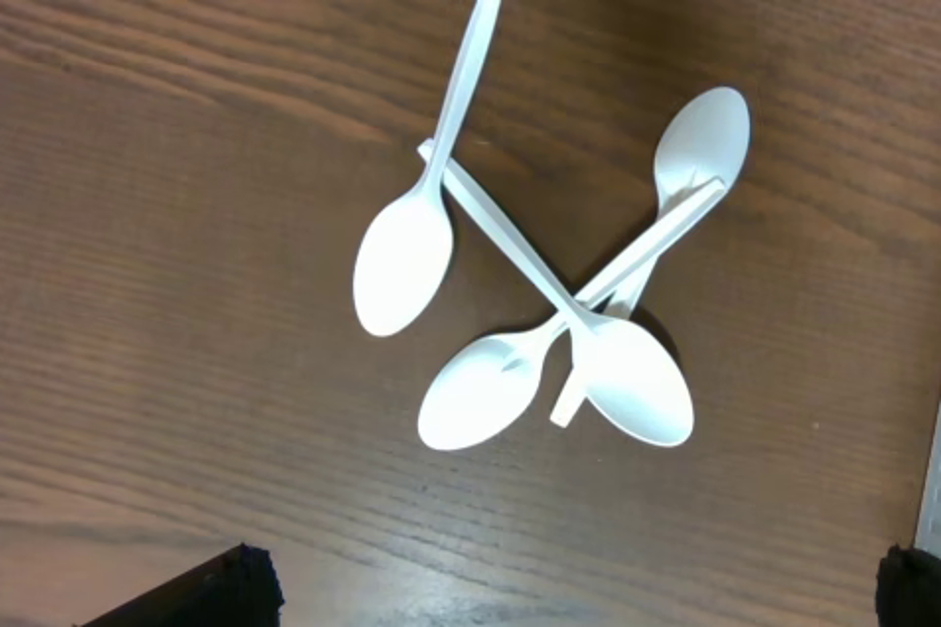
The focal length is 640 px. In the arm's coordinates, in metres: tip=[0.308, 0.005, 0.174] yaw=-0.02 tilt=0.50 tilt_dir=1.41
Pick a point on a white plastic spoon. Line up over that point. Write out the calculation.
White plastic spoon: at (480, 395)
Spot straight below the gripper: (533, 449)
Offset right in the image ≈ -0.023 m
Offset up in the image ≈ 0.024 m
Image right, in the arm's axes = (cos(yaw), sin(yaw)) = (cos(-0.02), sin(-0.02)) = (1.000, -0.020)
Image up, in the arm's axes = (-sin(yaw), cos(yaw)) = (0.020, 1.000)
Move = offset right · image right + offset up · image up = -0.023 · (1.000, -0.020) + 0.024 · (0.020, 1.000) = (-0.023, 0.024) m
Goal = tip + move = (0.308, 0.005) + (-0.023, 0.024) = (0.285, 0.029) m
Length of the move = √((-0.023)² + 0.024²) = 0.033 m
Lined up before the move (within 0.02 m)? 0.033 ≥ 0.02, so no
